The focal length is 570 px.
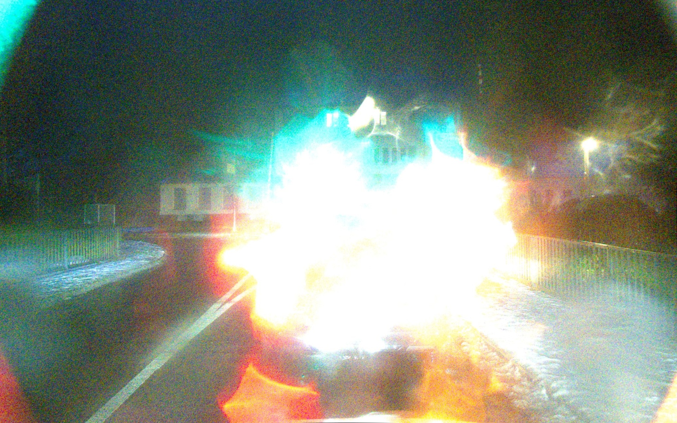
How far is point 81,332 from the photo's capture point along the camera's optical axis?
733 cm

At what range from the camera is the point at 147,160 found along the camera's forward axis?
217 feet

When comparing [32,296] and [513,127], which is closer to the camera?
[32,296]

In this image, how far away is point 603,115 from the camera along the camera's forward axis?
1763 cm

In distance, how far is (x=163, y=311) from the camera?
8.75 m

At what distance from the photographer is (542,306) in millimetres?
8209

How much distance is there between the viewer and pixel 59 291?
34.5 feet

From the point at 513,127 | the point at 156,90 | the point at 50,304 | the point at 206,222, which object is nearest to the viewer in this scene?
the point at 50,304

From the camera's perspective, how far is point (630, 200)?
11.5 metres

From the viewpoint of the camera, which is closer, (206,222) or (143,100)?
(206,222)

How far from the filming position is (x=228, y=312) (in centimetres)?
855

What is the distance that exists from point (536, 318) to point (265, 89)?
7119cm

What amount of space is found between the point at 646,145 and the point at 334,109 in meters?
38.1

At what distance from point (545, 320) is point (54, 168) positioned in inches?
2554

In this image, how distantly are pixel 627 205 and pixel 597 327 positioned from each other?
6.22 metres

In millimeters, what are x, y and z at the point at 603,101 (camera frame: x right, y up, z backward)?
(7259, 2846, -15915)

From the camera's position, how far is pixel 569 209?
15.7 meters

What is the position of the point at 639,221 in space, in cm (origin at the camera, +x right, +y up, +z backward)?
(555, -23, -1071)

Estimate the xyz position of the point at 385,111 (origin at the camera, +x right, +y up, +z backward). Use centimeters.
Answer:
(358, 796, -4920)

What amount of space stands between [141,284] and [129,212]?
51083 millimetres

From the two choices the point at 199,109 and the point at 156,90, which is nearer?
the point at 199,109

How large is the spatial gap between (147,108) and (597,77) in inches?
2506

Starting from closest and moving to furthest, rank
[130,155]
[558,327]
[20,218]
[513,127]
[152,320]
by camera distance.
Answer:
[558,327] < [152,320] < [513,127] < [20,218] < [130,155]
